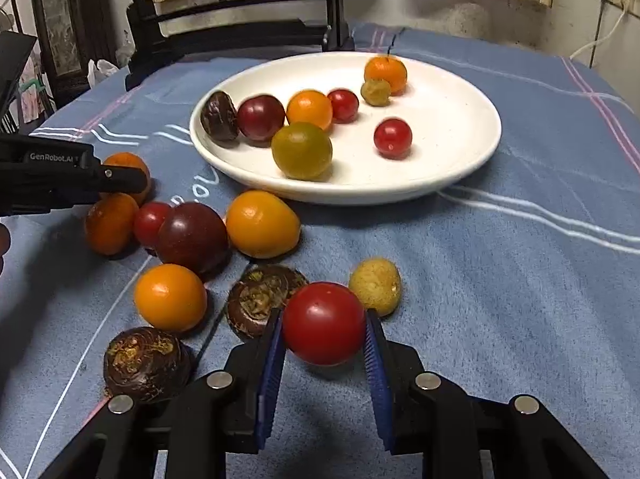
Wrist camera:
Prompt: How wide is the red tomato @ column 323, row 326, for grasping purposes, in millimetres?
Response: Probably around 29 mm.

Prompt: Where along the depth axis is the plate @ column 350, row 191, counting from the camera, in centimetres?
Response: Its depth is about 17.2 cm.

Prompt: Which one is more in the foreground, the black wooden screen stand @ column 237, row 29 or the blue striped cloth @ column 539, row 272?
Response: The blue striped cloth is closer to the camera.

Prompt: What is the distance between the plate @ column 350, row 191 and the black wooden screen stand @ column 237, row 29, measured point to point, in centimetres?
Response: Around 40.3 cm.

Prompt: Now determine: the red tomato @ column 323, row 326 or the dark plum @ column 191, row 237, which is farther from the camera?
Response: The dark plum is the more distant one.

